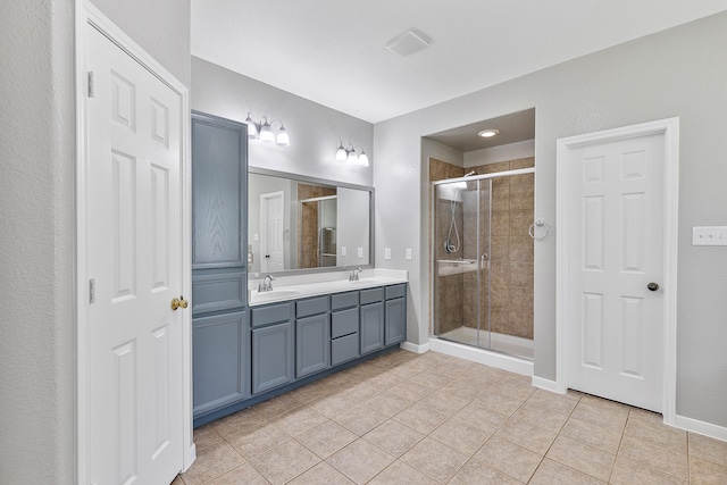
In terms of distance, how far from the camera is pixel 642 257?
2.51m

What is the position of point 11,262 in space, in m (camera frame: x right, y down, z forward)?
(-1.10, 0.06, 1.08)

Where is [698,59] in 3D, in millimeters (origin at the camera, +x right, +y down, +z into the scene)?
(2189, -1197, 2248)

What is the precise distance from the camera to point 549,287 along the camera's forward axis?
2896 mm

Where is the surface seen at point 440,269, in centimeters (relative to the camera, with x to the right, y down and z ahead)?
(90, 32, 402)

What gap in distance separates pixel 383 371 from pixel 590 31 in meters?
3.16

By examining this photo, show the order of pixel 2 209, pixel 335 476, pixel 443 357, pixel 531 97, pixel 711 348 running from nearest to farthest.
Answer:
pixel 2 209 → pixel 335 476 → pixel 711 348 → pixel 531 97 → pixel 443 357

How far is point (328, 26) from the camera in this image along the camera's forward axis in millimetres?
2318

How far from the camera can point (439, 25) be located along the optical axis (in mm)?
2320

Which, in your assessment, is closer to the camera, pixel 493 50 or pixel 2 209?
pixel 2 209

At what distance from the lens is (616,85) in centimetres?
255

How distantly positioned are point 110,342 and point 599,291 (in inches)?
124

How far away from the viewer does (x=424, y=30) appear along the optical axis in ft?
7.78

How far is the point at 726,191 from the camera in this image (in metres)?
2.15

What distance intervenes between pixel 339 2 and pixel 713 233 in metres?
2.76

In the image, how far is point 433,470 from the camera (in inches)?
73.9

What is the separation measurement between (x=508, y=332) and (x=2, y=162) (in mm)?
4277

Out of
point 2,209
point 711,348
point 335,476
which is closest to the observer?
point 2,209

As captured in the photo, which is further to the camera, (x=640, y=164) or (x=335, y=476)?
(x=640, y=164)

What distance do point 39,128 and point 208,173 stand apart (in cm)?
115

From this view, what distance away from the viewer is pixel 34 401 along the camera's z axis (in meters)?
1.10

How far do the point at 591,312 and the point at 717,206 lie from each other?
3.49ft
